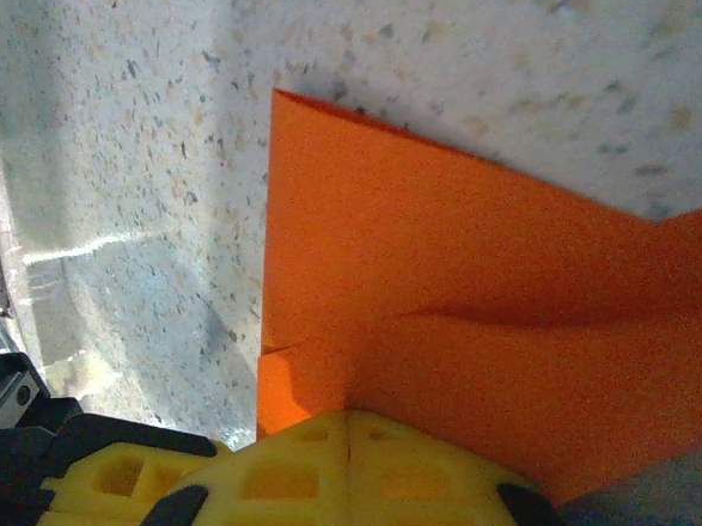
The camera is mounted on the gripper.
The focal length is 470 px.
**Question:** Say how far the surface at (474, 299) is from the surface at (135, 61). No need to be exact.
**Answer:** They're about 11 centimetres apart.

**Question:** between the surface at (195, 158) and the surface at (306, 144) which is further from camera
**Answer:** The farther one is the surface at (195, 158).

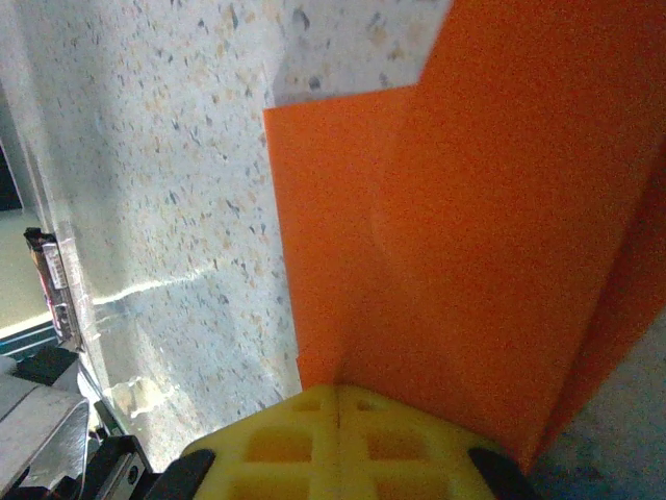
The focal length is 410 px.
**Question:** Say how far the surface at (130, 472) is from the surface at (68, 129). No need to be exact.
**Answer:** They're about 18 centimetres apart.

**Question:** between the surface at (68, 129) and the surface at (41, 257) which is further from camera
**Answer:** The farther one is the surface at (41, 257).

